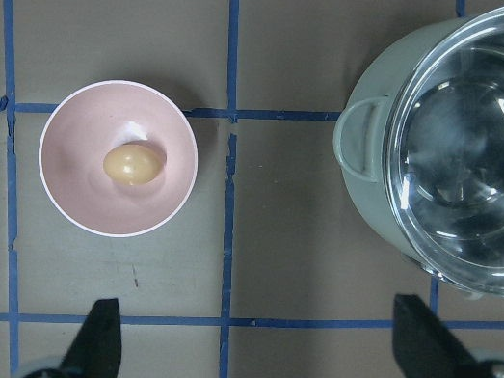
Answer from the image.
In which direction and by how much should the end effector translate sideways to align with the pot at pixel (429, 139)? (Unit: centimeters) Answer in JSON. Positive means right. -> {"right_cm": 19.7}
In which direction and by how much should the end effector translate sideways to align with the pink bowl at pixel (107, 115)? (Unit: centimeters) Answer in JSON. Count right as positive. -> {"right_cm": -13.2}
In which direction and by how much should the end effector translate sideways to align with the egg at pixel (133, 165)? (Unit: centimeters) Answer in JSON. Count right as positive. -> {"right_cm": -10.0}
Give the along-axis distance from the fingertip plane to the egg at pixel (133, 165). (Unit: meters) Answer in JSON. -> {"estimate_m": 0.290}
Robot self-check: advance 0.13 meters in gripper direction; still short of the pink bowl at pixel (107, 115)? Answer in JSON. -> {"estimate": true}
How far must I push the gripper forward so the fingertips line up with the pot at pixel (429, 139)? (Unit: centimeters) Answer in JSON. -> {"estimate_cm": 29.6}
